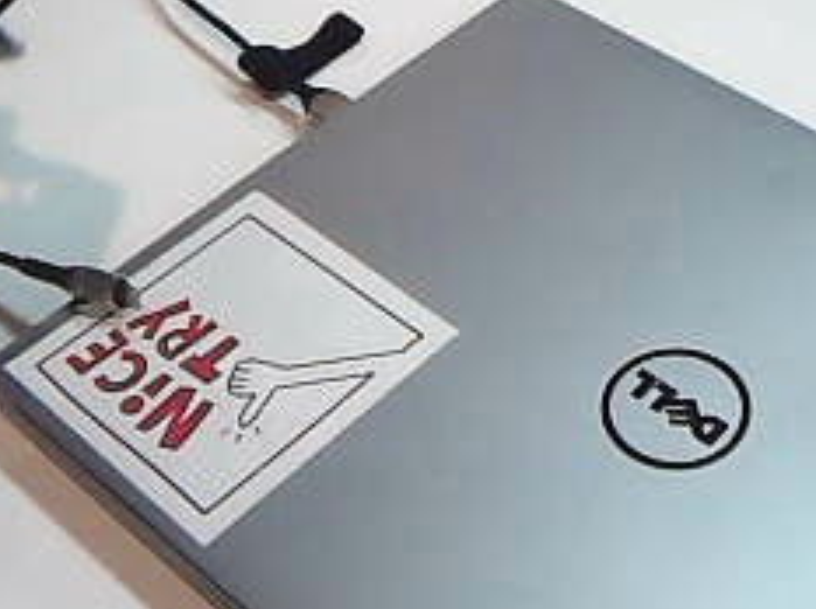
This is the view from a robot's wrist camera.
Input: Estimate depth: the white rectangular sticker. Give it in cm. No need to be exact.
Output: 45 centimeters
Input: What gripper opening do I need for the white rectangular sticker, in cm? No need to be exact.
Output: 9 centimeters
